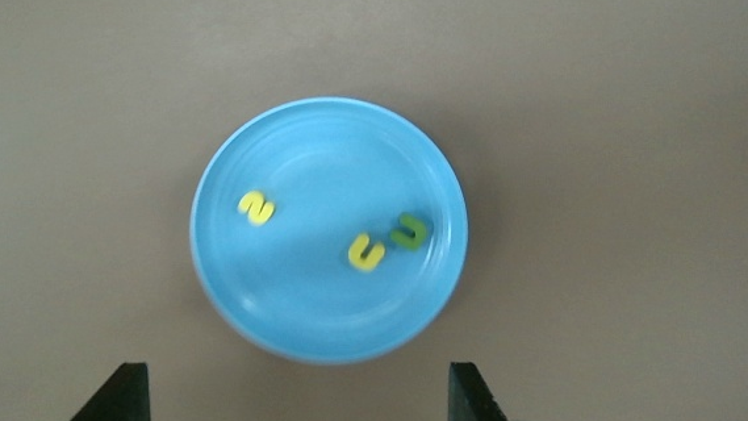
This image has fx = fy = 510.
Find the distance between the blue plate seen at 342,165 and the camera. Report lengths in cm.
37.3 centimetres.

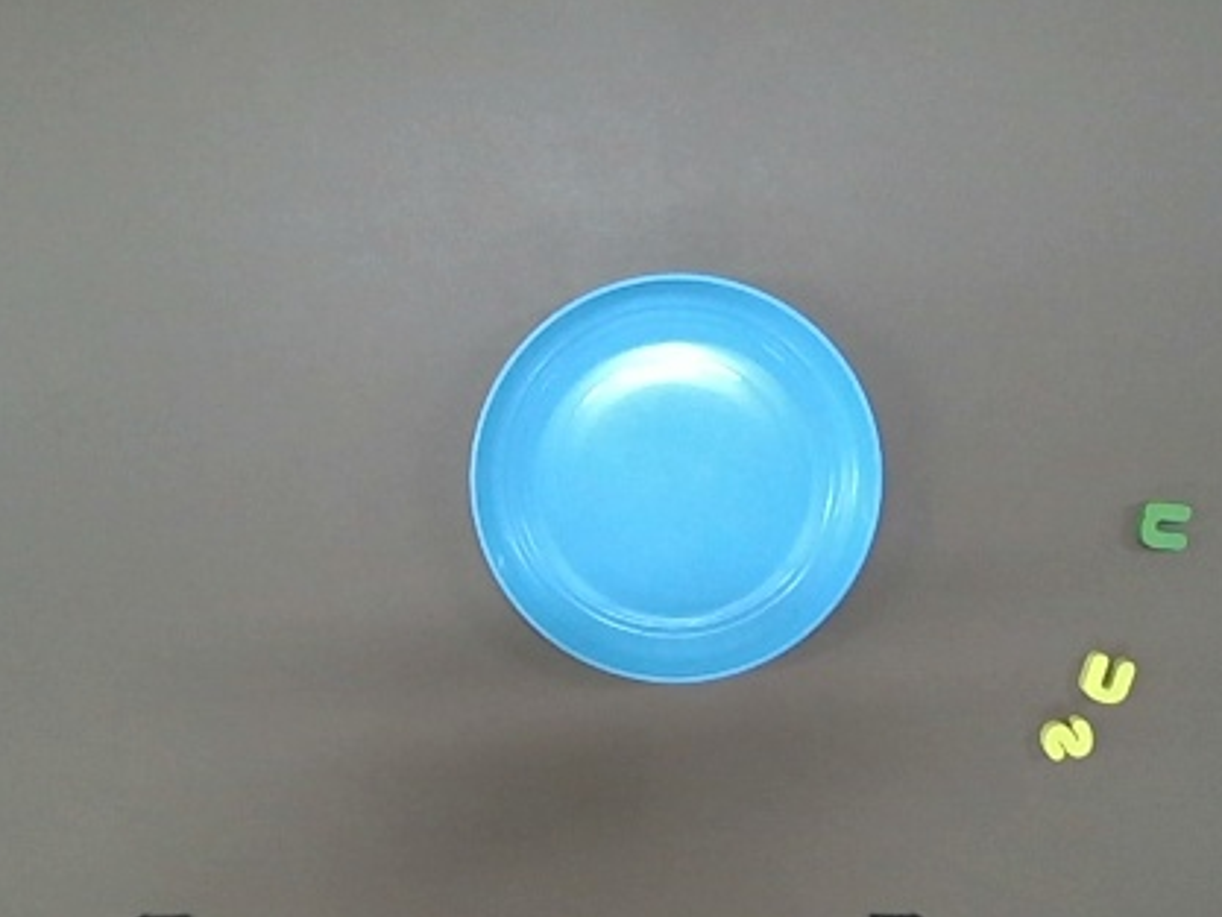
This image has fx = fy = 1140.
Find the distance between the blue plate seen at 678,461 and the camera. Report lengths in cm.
56.3 centimetres.

